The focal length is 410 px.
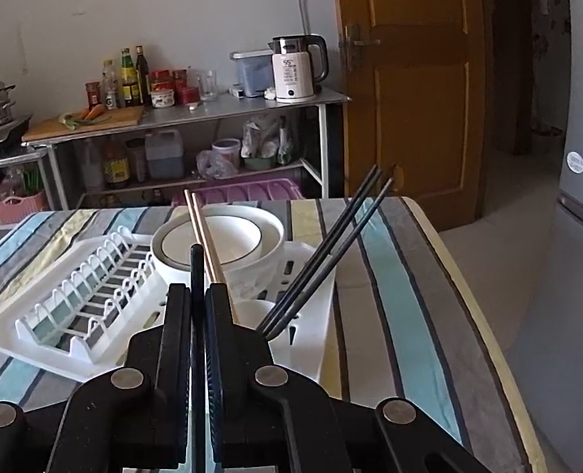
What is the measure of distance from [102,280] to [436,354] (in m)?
0.426

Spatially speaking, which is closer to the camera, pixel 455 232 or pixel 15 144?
pixel 15 144

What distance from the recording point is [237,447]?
0.231 feet

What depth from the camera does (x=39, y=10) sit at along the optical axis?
1.350m

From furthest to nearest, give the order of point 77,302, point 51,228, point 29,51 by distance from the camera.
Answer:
1. point 29,51
2. point 51,228
3. point 77,302

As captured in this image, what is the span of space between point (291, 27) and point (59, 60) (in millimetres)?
1071

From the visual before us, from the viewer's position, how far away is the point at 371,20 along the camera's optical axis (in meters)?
1.437

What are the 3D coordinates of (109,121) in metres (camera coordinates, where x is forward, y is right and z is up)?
(1.340, -0.651, 0.416)

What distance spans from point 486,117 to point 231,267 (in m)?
1.854

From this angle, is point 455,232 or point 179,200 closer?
point 179,200

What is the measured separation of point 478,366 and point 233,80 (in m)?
1.650

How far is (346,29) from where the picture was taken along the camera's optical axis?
142.9 cm

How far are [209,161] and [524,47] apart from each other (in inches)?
105.04

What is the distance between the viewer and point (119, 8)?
1461 mm

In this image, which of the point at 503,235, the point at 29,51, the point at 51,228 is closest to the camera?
the point at 51,228

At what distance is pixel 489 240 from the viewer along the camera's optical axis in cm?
193.2

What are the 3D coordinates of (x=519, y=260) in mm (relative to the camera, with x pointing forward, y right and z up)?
(1768, 1115, -141)

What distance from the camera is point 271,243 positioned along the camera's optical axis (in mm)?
463

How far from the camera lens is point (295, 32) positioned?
1717mm

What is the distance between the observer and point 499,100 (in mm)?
2754

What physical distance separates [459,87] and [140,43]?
145.2 cm

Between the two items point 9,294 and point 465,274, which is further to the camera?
point 465,274

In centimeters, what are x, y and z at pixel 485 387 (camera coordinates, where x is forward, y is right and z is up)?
(35.3, 19.7, -14.8)
